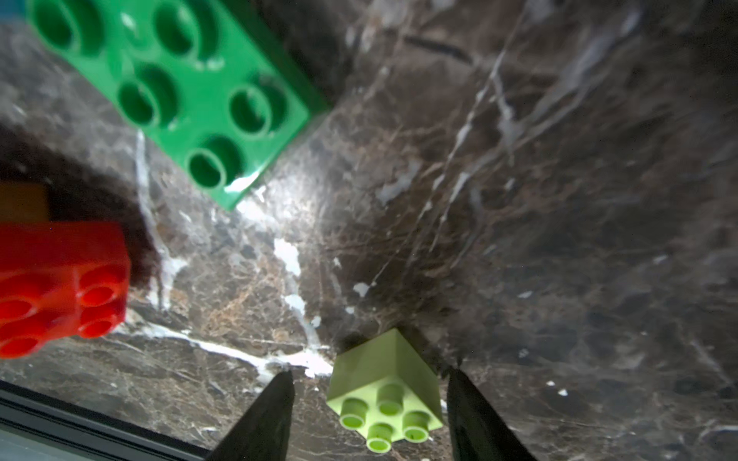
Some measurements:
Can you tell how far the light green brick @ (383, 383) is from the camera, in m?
0.087 m
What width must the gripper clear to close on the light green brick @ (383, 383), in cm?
3.7 cm
